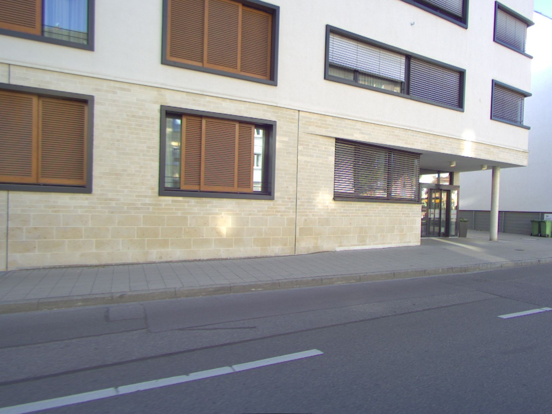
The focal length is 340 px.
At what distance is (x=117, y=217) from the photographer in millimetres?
7773

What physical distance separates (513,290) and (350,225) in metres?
5.00

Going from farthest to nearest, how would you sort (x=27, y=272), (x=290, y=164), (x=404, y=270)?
1. (x=290, y=164)
2. (x=404, y=270)
3. (x=27, y=272)

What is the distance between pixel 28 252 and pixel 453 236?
16.2 metres

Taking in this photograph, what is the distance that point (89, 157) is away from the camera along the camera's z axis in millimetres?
7495

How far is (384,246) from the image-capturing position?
11522 mm

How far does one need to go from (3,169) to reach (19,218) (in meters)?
1.02

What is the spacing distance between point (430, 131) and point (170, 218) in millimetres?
9403

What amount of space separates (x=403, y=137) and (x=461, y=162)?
574 centimetres

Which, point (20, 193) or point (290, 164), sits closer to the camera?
point (20, 193)

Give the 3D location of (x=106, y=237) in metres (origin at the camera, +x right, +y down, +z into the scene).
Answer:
(-3.83, 0.66, 7.69)

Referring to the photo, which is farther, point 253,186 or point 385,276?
point 253,186

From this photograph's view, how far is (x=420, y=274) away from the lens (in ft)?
27.2

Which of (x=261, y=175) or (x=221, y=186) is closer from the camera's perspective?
(x=221, y=186)

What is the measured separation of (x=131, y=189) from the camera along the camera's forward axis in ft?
25.8

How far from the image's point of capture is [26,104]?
7.24 meters

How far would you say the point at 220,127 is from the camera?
8.91 meters

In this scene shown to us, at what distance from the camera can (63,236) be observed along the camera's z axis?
7.37m

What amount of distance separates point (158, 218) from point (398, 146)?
27.3ft

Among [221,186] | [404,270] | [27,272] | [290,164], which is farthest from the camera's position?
[290,164]

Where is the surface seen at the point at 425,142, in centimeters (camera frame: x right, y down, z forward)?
(531, -219, 1203)

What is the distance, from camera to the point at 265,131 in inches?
378

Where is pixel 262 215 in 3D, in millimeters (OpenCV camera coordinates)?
(-360, 214, 9262)
